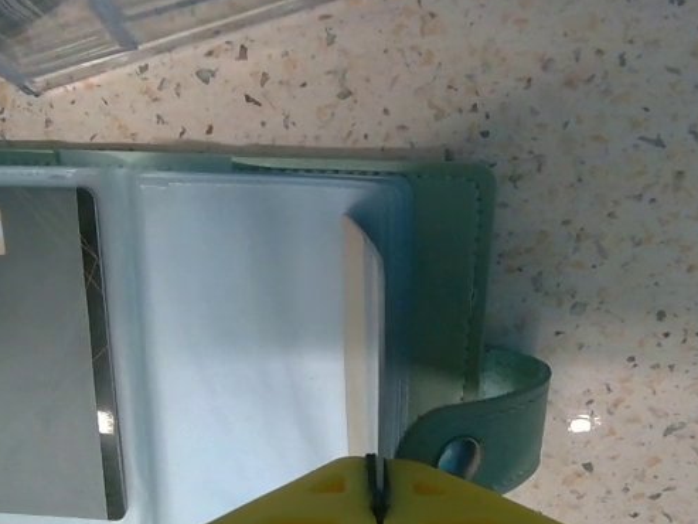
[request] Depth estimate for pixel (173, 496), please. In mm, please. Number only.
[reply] 146
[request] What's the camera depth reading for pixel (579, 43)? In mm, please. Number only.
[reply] 111
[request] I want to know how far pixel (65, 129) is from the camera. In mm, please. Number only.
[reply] 135
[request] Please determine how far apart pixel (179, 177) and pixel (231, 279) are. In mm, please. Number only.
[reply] 26
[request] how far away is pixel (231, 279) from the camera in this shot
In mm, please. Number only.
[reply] 130
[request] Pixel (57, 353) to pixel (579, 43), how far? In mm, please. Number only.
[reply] 140
